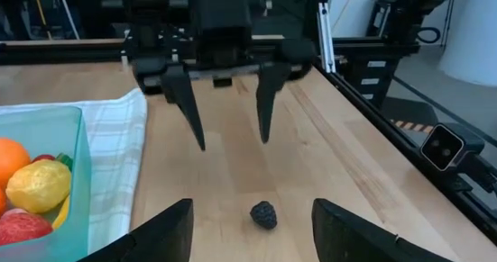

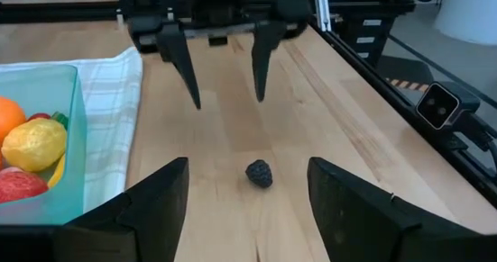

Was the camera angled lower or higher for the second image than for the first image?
Lower

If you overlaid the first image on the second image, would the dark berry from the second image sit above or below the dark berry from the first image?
Above

